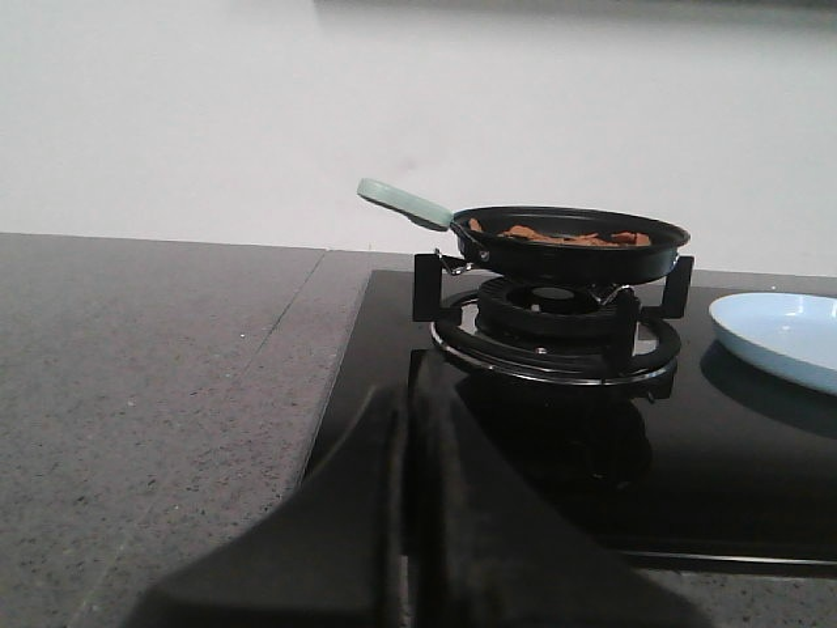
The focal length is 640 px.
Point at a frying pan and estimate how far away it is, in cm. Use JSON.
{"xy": [563, 264], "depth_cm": 38.7}
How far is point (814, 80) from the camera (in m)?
0.680
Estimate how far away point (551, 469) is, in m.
0.311
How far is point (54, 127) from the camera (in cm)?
71.1
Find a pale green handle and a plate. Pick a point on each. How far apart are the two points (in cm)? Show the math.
Pale green handle: at (428, 215), depth ~ 38.7 cm
Plate: at (780, 332), depth ~ 49.2 cm
Gap in the image plane ~ 28.0 cm
Depth gap = 49.2 - 38.7 = 10.5 cm
Distance = sqrt(gap in the image plane**2 + depth gap**2) = sqrt(28.0**2 + 10.5**2) = 29.9 cm
